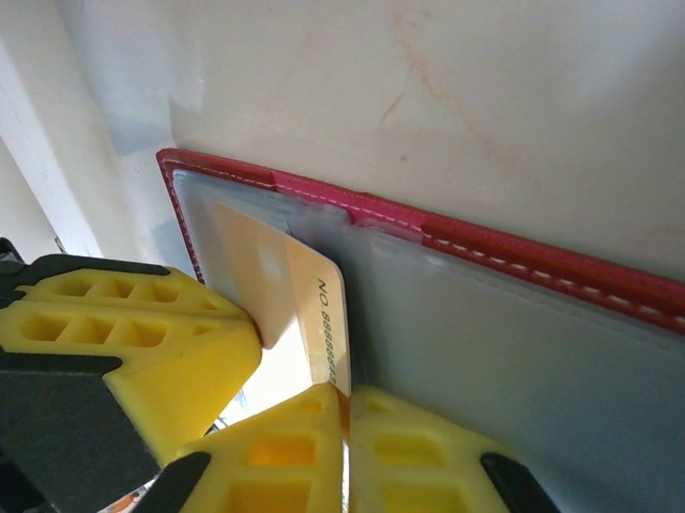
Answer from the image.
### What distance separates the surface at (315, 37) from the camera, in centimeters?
Roughly 6.7 centimeters.

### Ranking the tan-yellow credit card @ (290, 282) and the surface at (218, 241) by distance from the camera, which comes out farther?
I think the surface at (218, 241).

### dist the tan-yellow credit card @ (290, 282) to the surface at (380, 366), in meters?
0.026 meters

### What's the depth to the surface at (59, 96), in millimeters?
The camera is 206 millimeters from the surface at (59, 96).

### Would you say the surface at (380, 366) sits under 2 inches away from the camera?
no

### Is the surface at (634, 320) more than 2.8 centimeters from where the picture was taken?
yes

